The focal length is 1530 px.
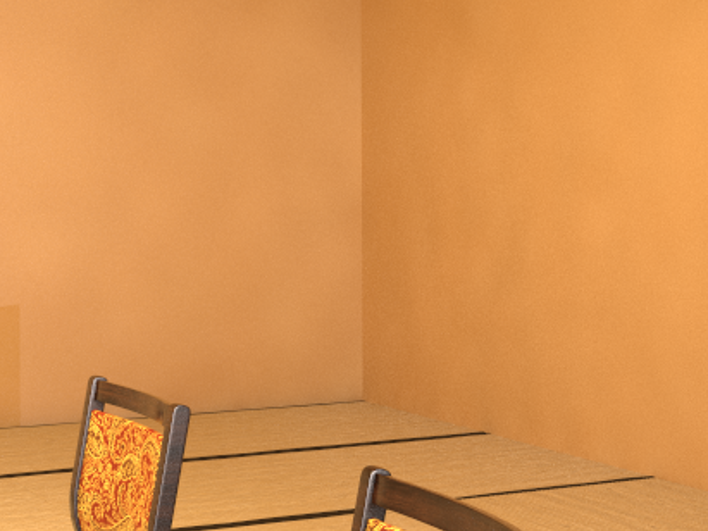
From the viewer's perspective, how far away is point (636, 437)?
16.1 feet

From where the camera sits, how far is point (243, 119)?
6240 millimetres

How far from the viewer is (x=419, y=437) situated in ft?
18.4

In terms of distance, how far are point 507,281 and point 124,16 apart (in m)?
1.84

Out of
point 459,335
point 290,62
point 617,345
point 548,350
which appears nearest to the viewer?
point 617,345

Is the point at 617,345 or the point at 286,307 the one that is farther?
the point at 286,307

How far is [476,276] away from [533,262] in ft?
1.23

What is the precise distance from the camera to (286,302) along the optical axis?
6367mm

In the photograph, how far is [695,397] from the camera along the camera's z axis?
4.66 metres

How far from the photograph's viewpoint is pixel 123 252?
6025mm

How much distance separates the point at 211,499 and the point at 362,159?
92.5 inches

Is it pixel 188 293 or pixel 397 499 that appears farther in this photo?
pixel 188 293

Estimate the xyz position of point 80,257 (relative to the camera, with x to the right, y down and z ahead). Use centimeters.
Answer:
(-107, -3, 594)

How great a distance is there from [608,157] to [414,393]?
5.13 feet

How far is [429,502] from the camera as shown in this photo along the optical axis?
6.28ft

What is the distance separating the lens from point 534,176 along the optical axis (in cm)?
537

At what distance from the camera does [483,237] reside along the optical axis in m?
5.68

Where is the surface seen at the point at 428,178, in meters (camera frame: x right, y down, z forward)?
(0.29, -0.34, 6.02)

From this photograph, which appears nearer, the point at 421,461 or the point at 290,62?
the point at 421,461

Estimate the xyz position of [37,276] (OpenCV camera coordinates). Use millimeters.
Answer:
(-1227, 44, 5865)

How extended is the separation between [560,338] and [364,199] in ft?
4.90

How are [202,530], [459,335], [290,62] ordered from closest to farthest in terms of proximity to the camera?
[202,530], [459,335], [290,62]

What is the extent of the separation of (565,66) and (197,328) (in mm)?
1914
